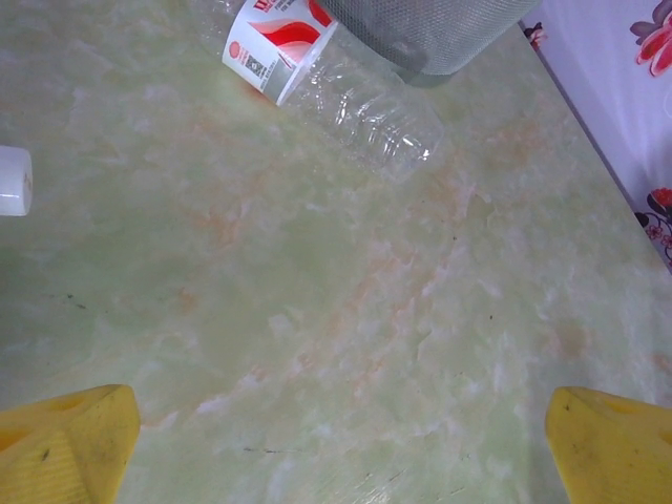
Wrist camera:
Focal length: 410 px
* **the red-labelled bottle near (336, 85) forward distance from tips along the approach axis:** 8.4 inches.
